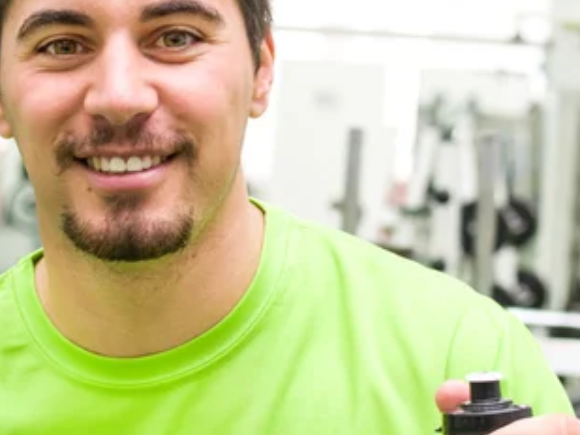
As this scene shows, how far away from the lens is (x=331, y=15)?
8856mm

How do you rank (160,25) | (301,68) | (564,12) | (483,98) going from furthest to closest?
(483,98) → (301,68) → (564,12) → (160,25)

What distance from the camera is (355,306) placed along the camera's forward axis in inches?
47.0

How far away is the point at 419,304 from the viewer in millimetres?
1187

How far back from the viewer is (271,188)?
24.6 feet

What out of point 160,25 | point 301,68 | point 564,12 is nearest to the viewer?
point 160,25

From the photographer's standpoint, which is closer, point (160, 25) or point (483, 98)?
point (160, 25)

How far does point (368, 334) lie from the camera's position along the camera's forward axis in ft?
3.84

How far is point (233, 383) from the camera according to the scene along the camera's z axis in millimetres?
1145

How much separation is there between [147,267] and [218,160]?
139 mm

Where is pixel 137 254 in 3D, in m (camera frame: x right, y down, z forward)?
(-0.16, 0.04, 1.10)

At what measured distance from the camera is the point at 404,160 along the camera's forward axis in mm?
8282

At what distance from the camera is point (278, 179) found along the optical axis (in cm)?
746

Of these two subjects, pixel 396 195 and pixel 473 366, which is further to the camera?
pixel 396 195

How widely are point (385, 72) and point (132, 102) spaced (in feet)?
21.8

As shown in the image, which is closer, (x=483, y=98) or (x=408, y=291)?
(x=408, y=291)

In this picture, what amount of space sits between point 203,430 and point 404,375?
0.22m

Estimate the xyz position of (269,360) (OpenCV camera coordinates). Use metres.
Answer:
(-0.02, 0.15, 1.16)

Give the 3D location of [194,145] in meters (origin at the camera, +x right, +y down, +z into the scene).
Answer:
(-0.10, -0.07, 1.09)

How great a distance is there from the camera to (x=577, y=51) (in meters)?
4.85

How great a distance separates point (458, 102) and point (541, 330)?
12.9 ft

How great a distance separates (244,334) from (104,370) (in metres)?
0.16

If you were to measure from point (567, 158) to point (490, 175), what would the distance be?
1.14 meters
